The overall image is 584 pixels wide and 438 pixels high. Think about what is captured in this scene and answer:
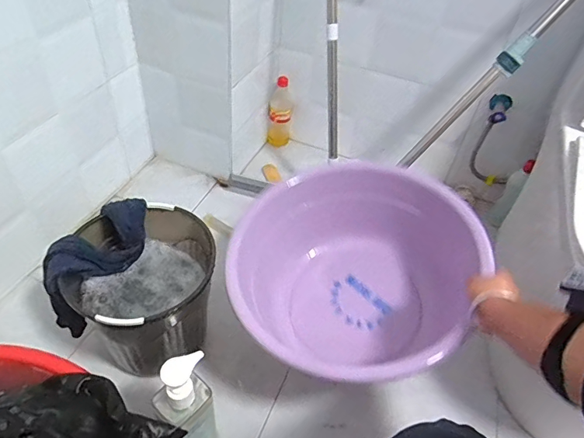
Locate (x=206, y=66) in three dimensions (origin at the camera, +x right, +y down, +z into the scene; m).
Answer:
(-0.202, -0.362, 1.040)

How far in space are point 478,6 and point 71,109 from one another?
932 millimetres

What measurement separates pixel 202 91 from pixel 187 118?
10.7cm

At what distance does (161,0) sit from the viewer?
947mm

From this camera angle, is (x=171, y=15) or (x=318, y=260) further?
(x=171, y=15)

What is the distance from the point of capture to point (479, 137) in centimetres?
113.6

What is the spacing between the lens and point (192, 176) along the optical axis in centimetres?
122.9

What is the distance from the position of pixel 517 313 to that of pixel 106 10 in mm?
975

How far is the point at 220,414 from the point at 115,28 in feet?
2.806

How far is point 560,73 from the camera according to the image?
1.044 m

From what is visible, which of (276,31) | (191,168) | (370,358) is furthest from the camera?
(191,168)

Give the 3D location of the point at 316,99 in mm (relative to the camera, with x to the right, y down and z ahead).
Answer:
(71, -348, 1286)

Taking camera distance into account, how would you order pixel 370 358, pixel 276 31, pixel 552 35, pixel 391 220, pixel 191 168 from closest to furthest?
pixel 370 358
pixel 391 220
pixel 552 35
pixel 276 31
pixel 191 168

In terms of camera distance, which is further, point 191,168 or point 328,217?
point 191,168

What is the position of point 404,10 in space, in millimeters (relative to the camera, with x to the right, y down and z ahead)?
(267, -497, 1053)

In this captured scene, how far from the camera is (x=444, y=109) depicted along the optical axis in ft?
3.777

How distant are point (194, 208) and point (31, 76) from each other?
0.498m

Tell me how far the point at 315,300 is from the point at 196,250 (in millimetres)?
245

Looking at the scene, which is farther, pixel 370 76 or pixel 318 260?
pixel 370 76

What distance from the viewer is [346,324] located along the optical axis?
2.686ft

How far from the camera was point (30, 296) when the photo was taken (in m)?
0.915

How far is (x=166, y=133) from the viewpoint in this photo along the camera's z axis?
4.008 feet

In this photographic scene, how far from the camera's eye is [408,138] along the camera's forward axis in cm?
127.8
